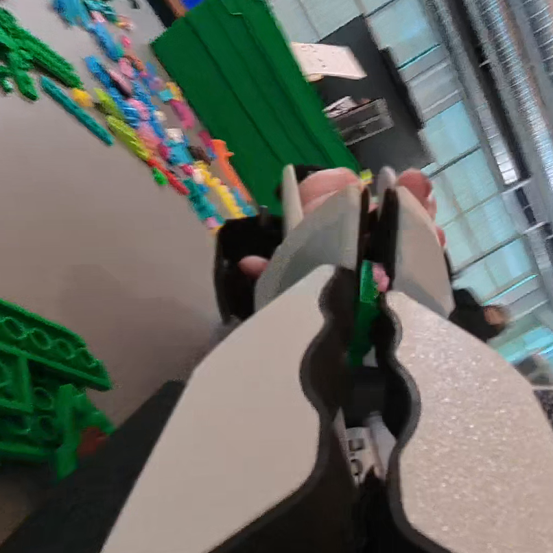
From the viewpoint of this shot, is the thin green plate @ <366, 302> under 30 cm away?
Yes.

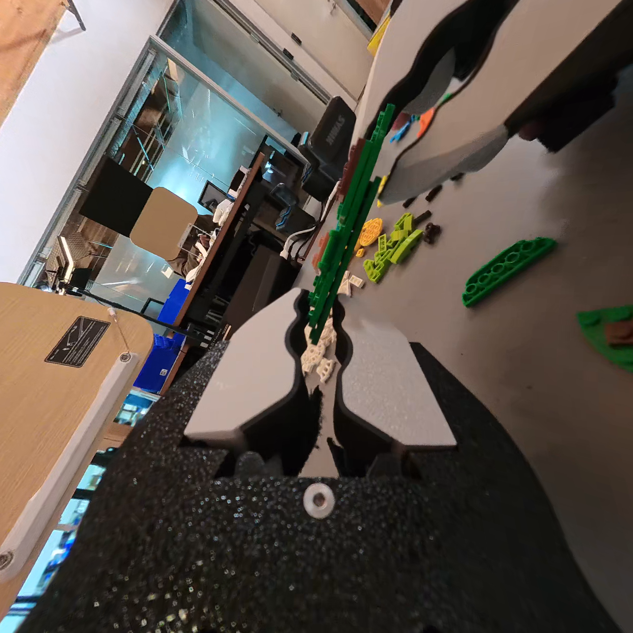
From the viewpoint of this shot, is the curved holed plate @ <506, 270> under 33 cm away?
Yes.

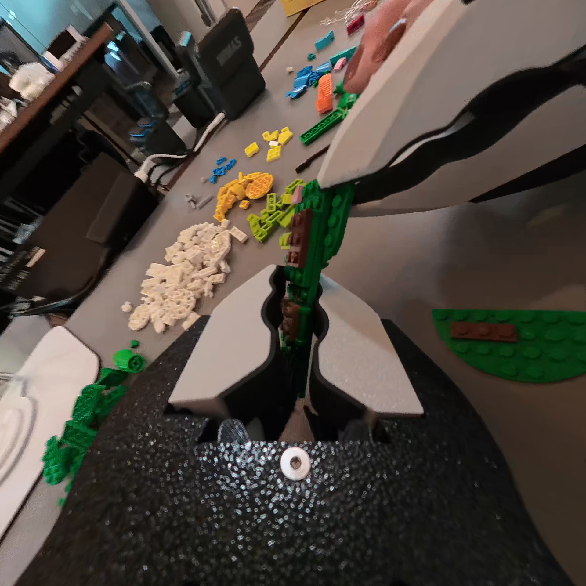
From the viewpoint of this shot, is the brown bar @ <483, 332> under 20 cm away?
Yes.

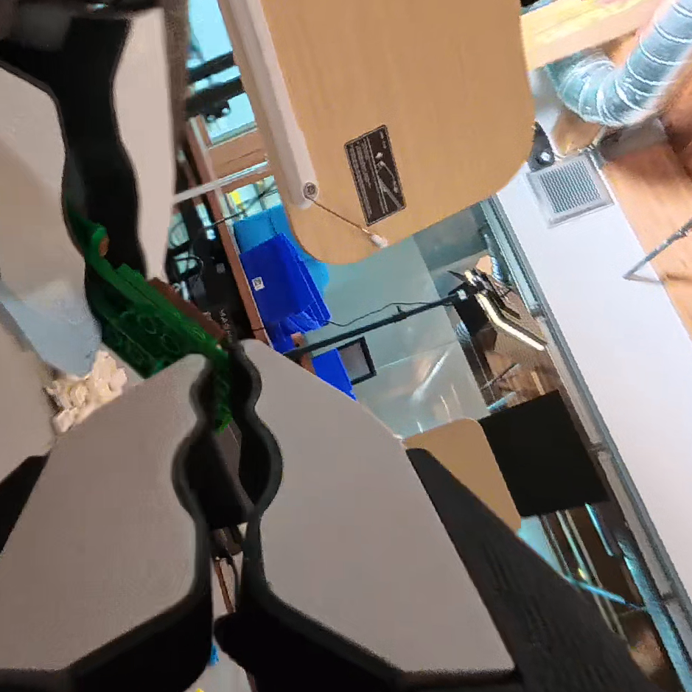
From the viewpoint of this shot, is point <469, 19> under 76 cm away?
Yes.

